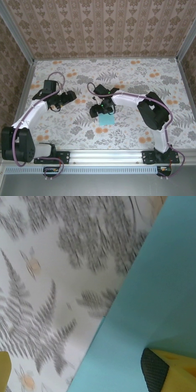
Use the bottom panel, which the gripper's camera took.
### To point directly at the paper at pixel (157, 300), which way does the arm need to shift in the wrist camera view, upward or downward? Tell me briefly.
I'd say up.

### In this picture, how far from the camera is the paper at pixel (157, 300)? Tell me briefly.
It's roughly 8.3 cm from the lens.

### how far left-right is the paper at pixel (157, 300) relative to the hand
Tell me briefly.
4.1 cm to the right, roughly.

